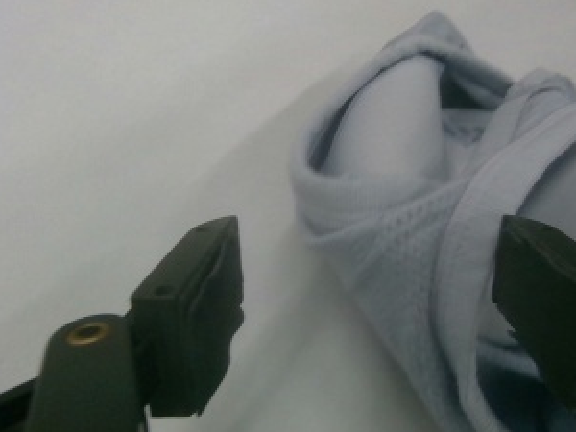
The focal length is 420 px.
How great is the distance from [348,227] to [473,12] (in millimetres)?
256

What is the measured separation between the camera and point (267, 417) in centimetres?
13.9

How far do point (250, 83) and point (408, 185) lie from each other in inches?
5.35

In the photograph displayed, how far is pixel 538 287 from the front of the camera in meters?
0.08

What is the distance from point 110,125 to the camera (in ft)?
0.64

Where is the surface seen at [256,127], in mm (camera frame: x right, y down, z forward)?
(-15, -43, 204)

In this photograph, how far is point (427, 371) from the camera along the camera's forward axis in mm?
100

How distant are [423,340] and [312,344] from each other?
0.202 ft

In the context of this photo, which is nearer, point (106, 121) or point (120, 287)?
point (120, 287)

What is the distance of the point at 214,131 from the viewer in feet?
0.66

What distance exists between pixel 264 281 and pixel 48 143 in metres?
0.11

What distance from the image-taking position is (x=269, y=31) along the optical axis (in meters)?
0.24

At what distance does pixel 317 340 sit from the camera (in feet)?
0.51

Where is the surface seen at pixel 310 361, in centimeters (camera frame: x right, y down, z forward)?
(0.8, 5.3, 15.0)

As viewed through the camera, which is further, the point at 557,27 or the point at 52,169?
the point at 557,27

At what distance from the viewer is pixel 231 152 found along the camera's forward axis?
0.19m

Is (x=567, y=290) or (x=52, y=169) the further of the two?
(x=52, y=169)

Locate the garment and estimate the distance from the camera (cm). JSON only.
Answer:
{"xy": [459, 210], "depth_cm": 10.1}
